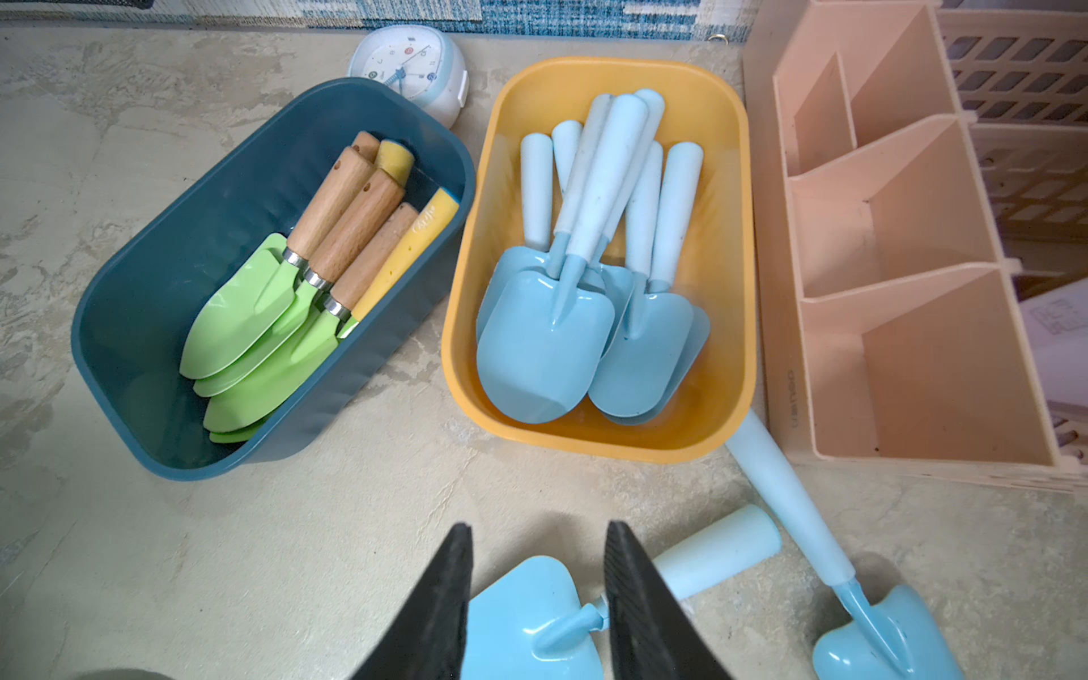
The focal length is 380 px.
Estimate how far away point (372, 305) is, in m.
0.269
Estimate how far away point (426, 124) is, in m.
0.265
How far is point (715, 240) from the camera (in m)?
0.252
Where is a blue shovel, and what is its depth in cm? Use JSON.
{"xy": [530, 621], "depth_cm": 20.8}
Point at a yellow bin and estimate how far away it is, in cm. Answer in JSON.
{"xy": [549, 93], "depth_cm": 28.2}
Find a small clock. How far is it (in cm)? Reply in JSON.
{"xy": [409, 58], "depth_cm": 33.2}
